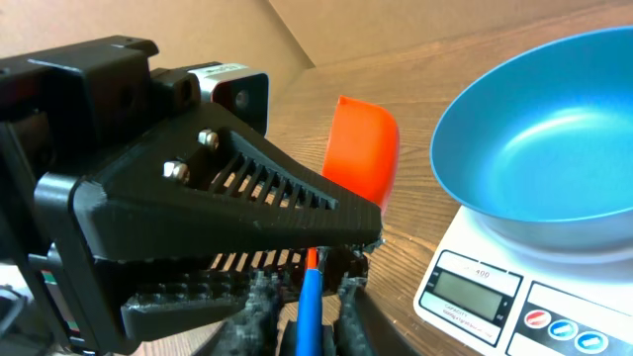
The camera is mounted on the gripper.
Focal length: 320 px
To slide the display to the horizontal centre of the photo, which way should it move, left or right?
left
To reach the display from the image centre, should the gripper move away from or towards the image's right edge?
towards
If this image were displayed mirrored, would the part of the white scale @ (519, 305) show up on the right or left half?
left
